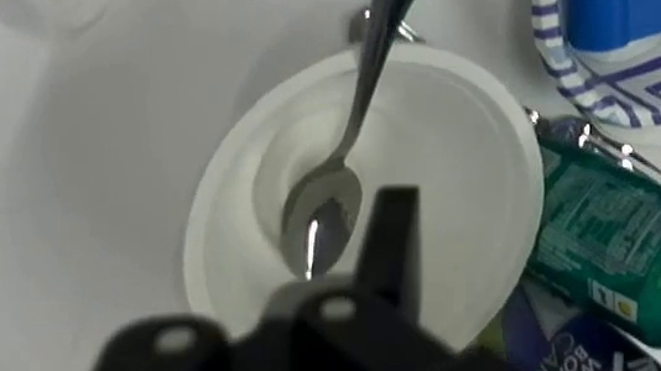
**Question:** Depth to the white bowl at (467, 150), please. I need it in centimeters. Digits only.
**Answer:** 38.0

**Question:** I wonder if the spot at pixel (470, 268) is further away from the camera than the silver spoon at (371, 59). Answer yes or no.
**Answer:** Yes.

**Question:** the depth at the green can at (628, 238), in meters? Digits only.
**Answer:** 0.350

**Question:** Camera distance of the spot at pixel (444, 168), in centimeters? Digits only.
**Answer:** 38.8

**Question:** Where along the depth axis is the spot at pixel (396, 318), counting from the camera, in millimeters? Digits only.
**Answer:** 116

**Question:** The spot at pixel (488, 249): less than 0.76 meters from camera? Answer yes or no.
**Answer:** Yes.

